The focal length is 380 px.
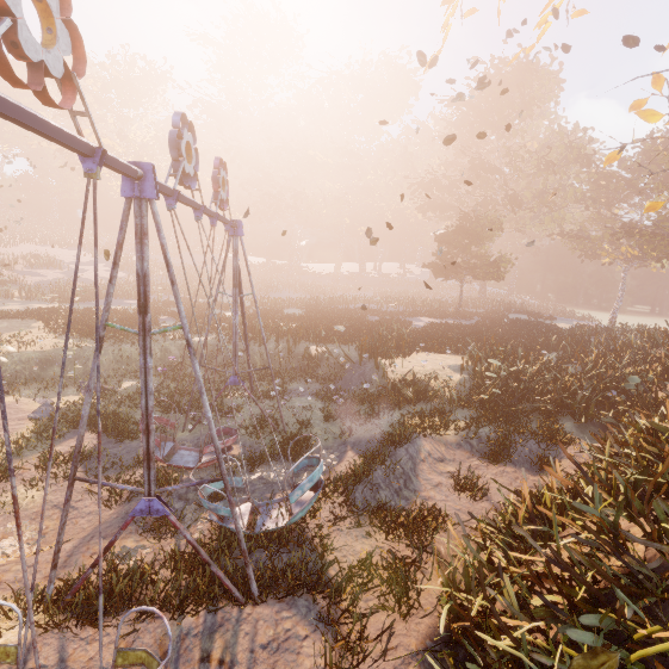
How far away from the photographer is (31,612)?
3.16m

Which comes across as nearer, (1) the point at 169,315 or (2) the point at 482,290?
(1) the point at 169,315

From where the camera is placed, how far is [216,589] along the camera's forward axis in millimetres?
5849

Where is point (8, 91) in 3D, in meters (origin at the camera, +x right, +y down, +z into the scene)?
(-61.29, -45.90, 72.74)

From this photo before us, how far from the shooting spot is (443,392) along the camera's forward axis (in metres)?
13.5

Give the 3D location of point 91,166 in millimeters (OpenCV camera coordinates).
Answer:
(-2318, -1607, 3676)

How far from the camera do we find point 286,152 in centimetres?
5290

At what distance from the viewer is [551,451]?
10749 millimetres

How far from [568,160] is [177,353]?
43.7 m

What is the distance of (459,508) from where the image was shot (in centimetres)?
866

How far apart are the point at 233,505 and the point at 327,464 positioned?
5.03m

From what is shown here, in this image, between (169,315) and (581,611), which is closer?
(581,611)

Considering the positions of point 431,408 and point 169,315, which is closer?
point 431,408

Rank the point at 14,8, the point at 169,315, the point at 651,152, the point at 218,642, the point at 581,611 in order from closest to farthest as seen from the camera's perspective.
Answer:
the point at 14,8, the point at 581,611, the point at 218,642, the point at 169,315, the point at 651,152

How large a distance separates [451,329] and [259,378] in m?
13.6

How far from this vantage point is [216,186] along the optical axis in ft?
27.1

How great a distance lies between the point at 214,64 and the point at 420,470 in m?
69.7

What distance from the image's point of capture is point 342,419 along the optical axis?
12826mm

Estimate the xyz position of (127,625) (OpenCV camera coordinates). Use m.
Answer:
(-2.91, 4.09, 5.49)

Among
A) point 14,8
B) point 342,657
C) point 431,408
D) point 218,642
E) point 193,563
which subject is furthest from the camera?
point 431,408

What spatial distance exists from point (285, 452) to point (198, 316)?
17391mm

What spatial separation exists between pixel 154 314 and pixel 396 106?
171 feet

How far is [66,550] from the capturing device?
275 inches
